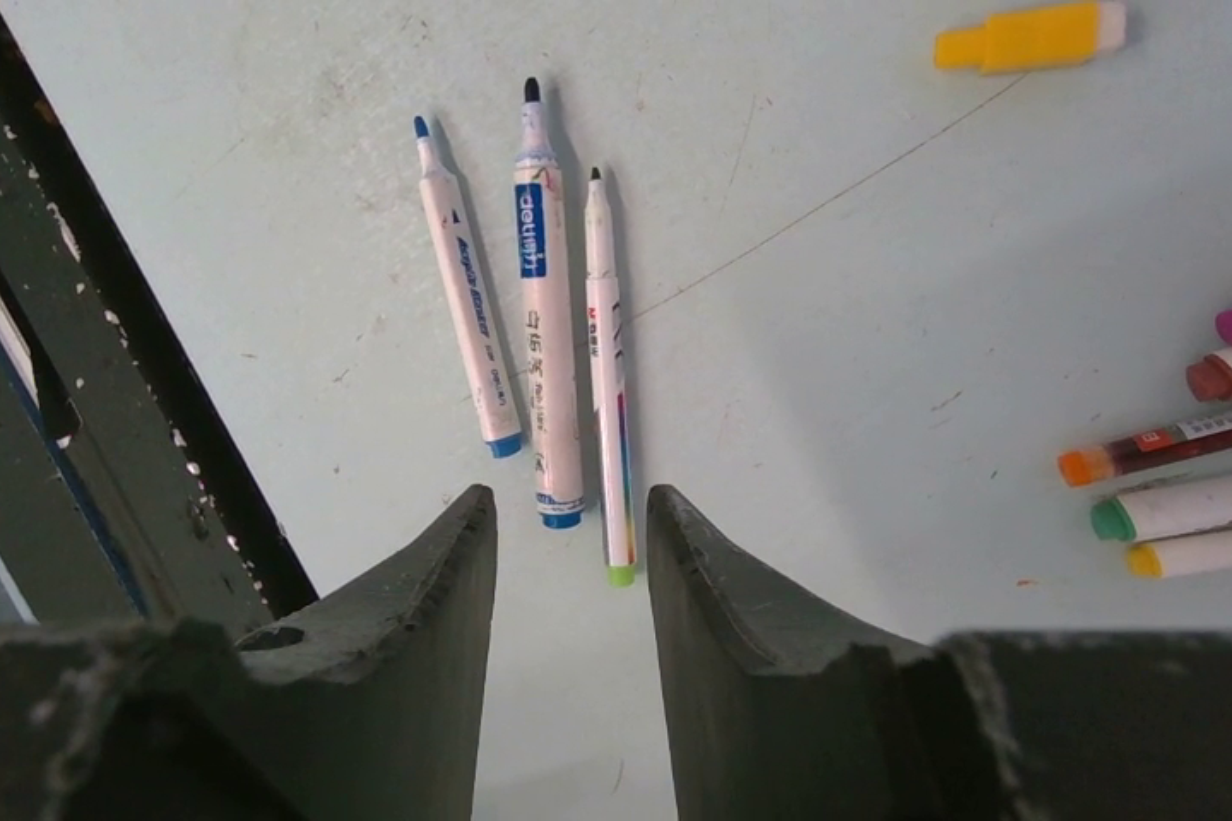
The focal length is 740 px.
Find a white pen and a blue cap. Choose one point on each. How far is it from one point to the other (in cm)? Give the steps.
White pen: pixel (452, 238), depth ≈ 23.4 cm
Blue cap: pixel (503, 448), depth ≈ 24.4 cm
Gap across the image ≈ 6.9 cm
Depth gap = 24.4 - 23.4 = 1.0 cm
Straight-line distance = √(gap across the image² + depth gap²) = √(6.9² + 1.0²) = 7.0 cm
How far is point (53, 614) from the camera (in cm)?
32.4
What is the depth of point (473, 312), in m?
0.237
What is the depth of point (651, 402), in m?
0.237
